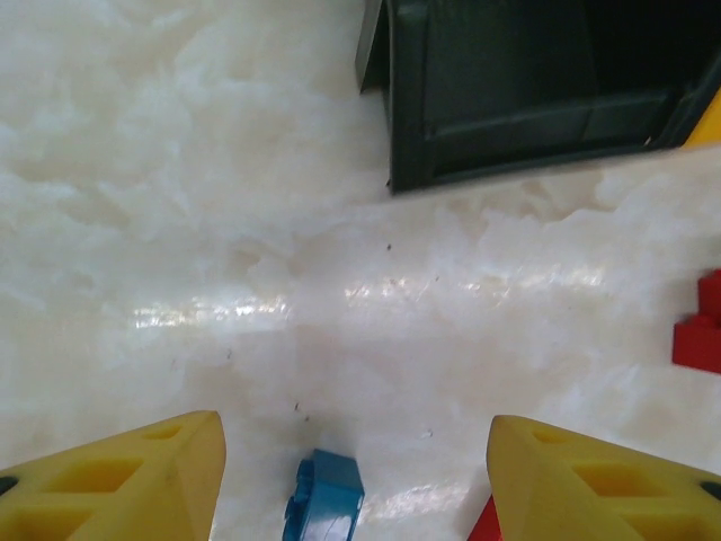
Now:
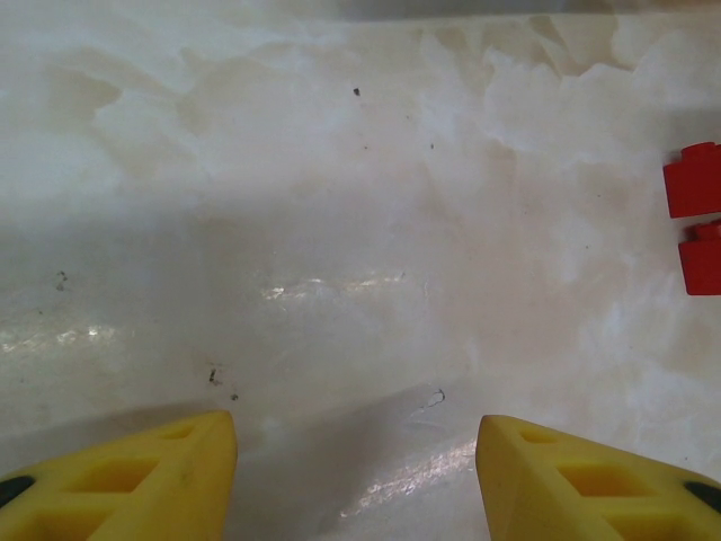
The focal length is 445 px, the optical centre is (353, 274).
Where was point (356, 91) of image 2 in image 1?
[389, 247]
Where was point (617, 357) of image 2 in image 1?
[574, 424]
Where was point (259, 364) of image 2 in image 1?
[321, 403]
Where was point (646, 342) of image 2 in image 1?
[603, 415]
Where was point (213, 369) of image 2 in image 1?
[297, 402]
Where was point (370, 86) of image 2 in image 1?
[398, 243]
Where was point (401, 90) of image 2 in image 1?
[419, 244]
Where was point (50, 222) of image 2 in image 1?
[226, 325]
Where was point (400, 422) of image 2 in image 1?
[401, 445]
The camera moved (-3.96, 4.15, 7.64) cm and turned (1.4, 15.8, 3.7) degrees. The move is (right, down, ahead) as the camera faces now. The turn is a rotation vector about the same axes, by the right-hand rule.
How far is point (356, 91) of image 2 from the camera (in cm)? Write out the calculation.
Same point in image 1: (389, 247)
Lens distortion: small
Without the rotation = (389, 247) rotated by (-1.4, -15.8, -3.7) degrees = (264, 259)
Parallax in y = 259 − 91 = 168 px
Pixels from centre = 259 − 274 = -15 px
Depth = (focal length × move down − pixels from centre × move ahead) / parallax = (445 × 4.15 − (-15) × 7.64) / 168 = (1846.75 − (-114.6)) / 168 = 1961.35 / 168 = 11.7 cm
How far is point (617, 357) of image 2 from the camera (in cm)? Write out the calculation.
Same point in image 1: (574, 424)
Lens distortion: small
Without the rotation = (574, 424) rotated by (-1.4, -15.8, -3.7) degrees = (446, 412)
Parallax in x = 446 − 617 = -171 px
Pixels from centre = 446 − 353 = 93 px
Depth = (focal length × move right − pixels from centre × move ahead) / parallax = (445 × (-3.96) − 93 × 7.64) / (-171) = (-1762.2 − 710.52) / (-171) = -2472.72 / (-171) = 14.5 cm
